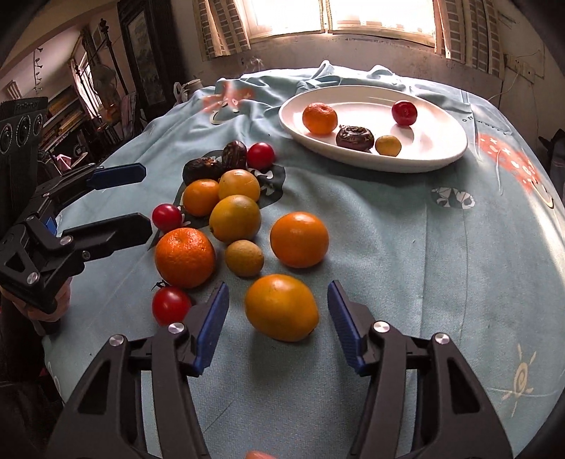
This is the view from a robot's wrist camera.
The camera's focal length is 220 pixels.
**Question:** Give the range difference of the spot at pixel (401,72) relative to the spot at pixel (148,362).
**Answer:** 658 millimetres.

**Question:** the depth at the spot at pixel (353,363)?
**Answer:** 67 millimetres.

**Question:** Which of the two, the spot at pixel (124,240) or the spot at pixel (196,66), is further from the camera?
**Answer:** The spot at pixel (196,66).

**Question:** Compute the depth difference, the spot at pixel (175,73) minus the spot at pixel (426,164).
**Answer:** 1010 millimetres.

